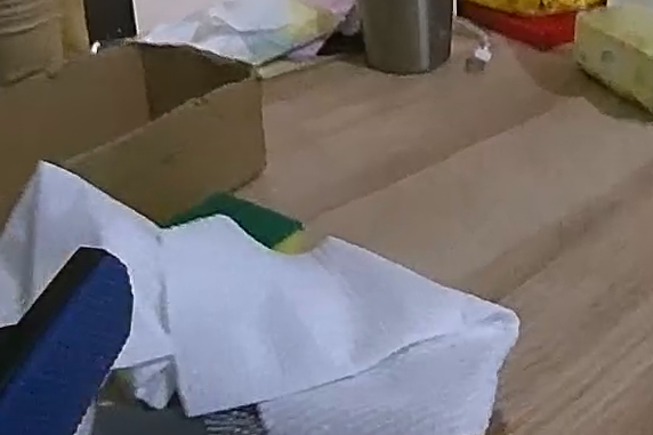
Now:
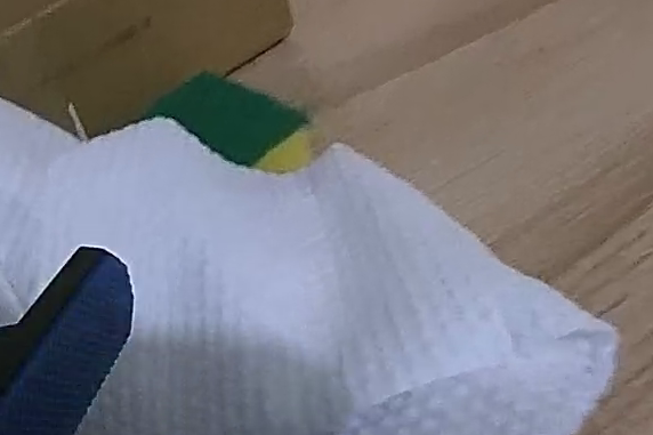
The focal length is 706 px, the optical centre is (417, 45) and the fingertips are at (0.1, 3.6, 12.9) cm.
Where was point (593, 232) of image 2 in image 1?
[495, 292]
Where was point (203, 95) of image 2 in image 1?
[225, 205]
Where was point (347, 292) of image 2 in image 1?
[359, 307]
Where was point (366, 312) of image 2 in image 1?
[374, 314]
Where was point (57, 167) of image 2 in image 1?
[165, 243]
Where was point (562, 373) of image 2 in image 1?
[491, 333]
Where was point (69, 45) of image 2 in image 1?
[131, 163]
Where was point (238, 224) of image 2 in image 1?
[289, 275]
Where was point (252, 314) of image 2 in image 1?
[312, 319]
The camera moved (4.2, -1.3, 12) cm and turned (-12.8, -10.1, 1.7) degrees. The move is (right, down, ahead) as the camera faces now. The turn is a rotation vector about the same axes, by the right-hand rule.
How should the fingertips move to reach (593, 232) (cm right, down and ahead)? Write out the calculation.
In image 1: (495, 292)
Lens distortion: too large to triangulate
Depth by eye ≈ 20.0 cm
Right of the camera ≈ 5.2 cm
Down from the camera ≈ 5.6 cm
Offset = (right, down, depth) - fingertips = (5.2, 5.6, 20.0) - (0.1, 3.6, 12.9) = (5.1, 2.0, 7.1) cm
Between the fingers? no
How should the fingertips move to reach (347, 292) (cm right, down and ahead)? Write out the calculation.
In image 1: (359, 307)
Lens distortion: large, but it mostly cancels out here
Without the rotation = (359, 307) rotated by (12.8, 10.1, -1.7) degrees = (489, 138)
Shift in y = 138 - 292 = -154 px
Pixels from centre = 138 - 45 = 93 px
Depth = (focal length × move down - pixels from centre × move ahead) / shift = (706 × (-1.3) - 93 × 12) / (-154) = (-917.8 - 1116) / (-154) = -2033.8 / (-154) = 13.2 cm
Right of the camera ≈ -1.4 cm
Down from the camera ≈ 4.9 cm
Offset = (right, down, depth) - fingertips = (-1.4, 4.9, 13.2) - (0.1, 3.6, 12.9) = (-1.5, 1.3, 0.3) cm
Between the fingers? maybe
